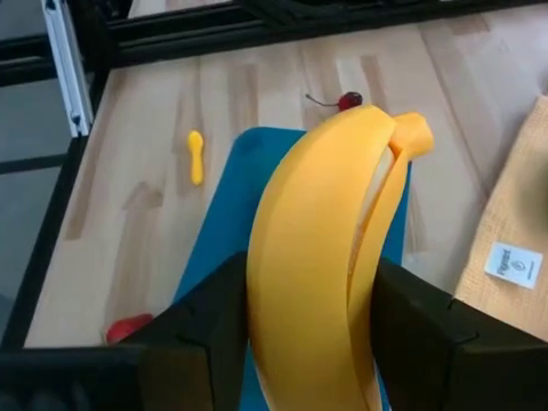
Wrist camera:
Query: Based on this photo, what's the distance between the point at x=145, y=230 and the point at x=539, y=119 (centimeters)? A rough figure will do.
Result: 35
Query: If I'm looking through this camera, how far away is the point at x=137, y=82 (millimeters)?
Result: 439
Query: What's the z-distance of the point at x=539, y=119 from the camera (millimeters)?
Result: 311
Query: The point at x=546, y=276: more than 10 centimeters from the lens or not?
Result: yes
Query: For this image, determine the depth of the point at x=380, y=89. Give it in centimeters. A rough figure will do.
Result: 37
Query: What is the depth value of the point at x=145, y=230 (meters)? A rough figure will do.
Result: 0.33
